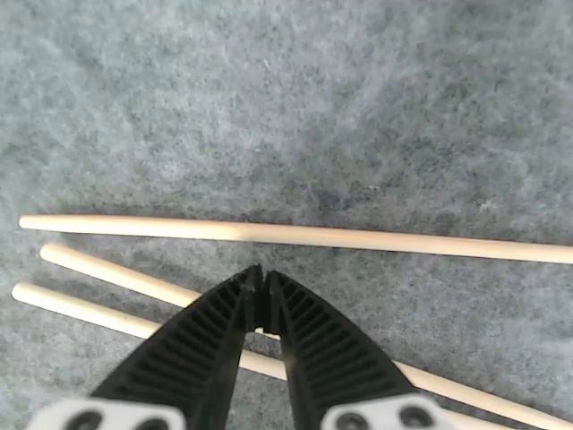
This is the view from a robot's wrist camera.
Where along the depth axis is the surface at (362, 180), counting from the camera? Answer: 123 mm.
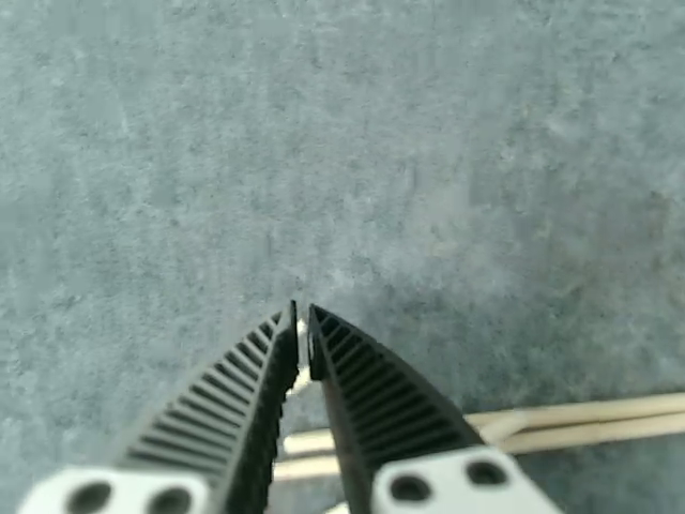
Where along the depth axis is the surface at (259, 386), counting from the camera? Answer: 98 mm.
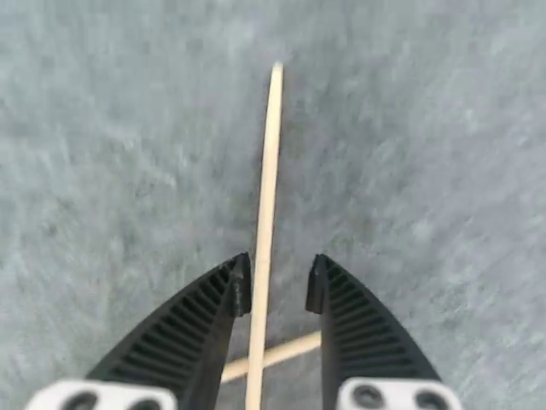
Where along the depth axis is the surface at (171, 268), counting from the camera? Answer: 156 mm.
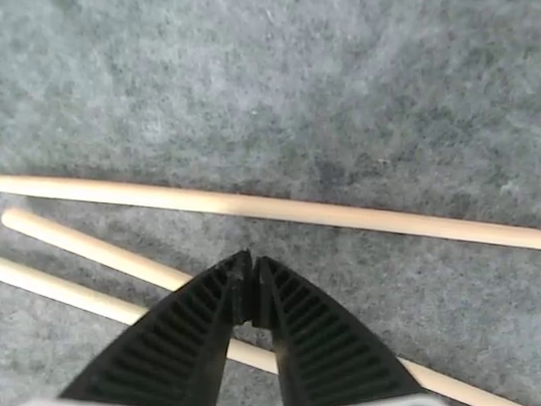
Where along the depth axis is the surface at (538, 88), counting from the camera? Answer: 117 mm.
